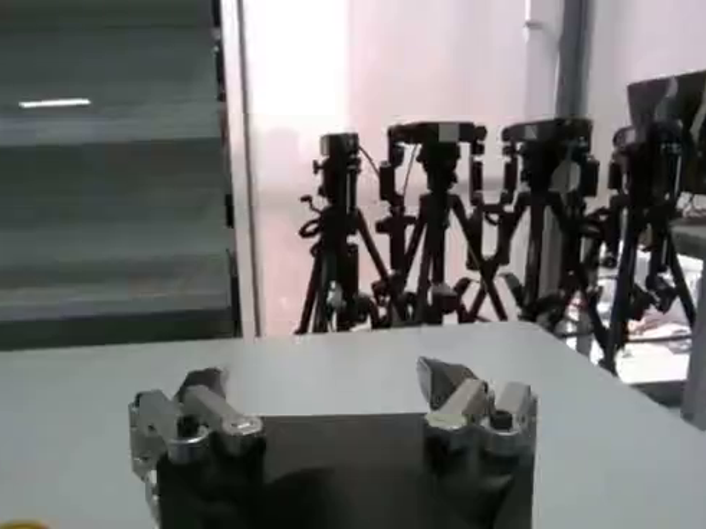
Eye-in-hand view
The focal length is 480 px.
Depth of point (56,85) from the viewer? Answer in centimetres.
It's 124.8 cm away.
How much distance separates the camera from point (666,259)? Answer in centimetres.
Around 123.2 cm.
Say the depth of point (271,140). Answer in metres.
I'd estimate 1.468 m.
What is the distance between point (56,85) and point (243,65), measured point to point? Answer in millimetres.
Close to 517 mm.
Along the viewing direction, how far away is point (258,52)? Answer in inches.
Maybe 56.0 in.
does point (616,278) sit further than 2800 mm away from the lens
no
